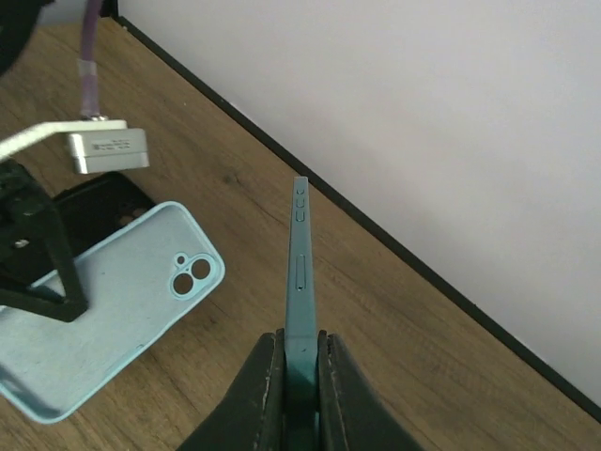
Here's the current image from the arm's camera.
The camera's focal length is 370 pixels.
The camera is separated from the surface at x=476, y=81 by 36 centimetres.
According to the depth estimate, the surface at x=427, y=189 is 46 centimetres from the camera.
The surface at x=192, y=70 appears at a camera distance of 61 centimetres.
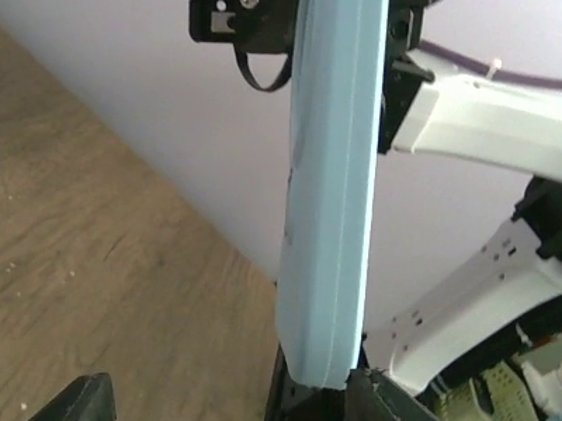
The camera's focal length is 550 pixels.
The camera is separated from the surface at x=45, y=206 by 56 centimetres.
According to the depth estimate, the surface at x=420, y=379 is 54 centimetres from the camera.
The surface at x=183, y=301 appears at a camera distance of 64 centimetres.
